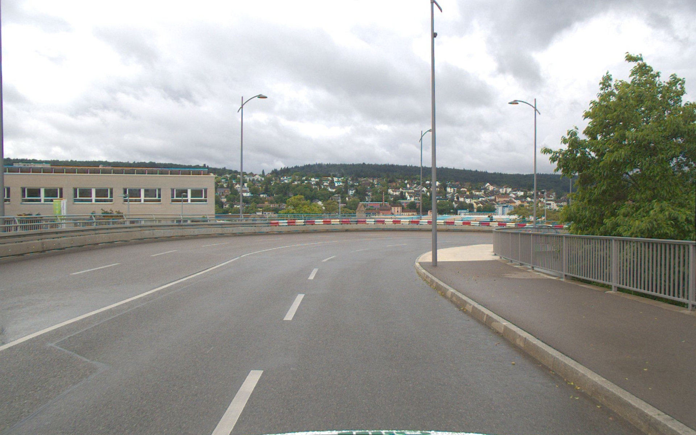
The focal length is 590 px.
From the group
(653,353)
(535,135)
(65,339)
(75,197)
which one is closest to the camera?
(653,353)

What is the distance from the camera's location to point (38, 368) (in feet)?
18.8

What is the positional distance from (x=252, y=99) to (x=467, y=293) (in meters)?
28.9

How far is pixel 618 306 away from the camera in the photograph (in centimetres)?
930

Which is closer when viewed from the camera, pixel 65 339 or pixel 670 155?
pixel 65 339

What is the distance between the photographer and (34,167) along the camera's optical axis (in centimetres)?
6278

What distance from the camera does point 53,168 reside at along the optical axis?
208 ft

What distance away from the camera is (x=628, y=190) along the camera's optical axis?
1578cm

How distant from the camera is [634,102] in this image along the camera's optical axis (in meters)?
13.9

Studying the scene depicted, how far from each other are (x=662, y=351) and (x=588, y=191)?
8747mm

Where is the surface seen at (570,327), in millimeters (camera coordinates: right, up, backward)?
(2789, -1397, -7551)

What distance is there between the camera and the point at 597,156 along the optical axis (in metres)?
14.2

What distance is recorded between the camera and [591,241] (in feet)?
40.6

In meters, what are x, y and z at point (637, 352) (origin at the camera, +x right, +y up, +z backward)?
(2.96, -1.37, -6.09)

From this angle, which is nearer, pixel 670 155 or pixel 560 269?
pixel 670 155

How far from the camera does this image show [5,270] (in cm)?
1528

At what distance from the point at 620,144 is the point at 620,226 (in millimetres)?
1759

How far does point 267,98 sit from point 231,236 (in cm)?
878

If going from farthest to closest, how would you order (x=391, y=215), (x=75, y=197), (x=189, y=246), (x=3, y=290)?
1. (x=75, y=197)
2. (x=391, y=215)
3. (x=189, y=246)
4. (x=3, y=290)

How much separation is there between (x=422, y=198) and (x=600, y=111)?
130 feet

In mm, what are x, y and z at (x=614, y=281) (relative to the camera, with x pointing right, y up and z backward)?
(5064, -1256, -11368)

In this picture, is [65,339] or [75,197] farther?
[75,197]

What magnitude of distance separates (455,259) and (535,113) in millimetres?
18156
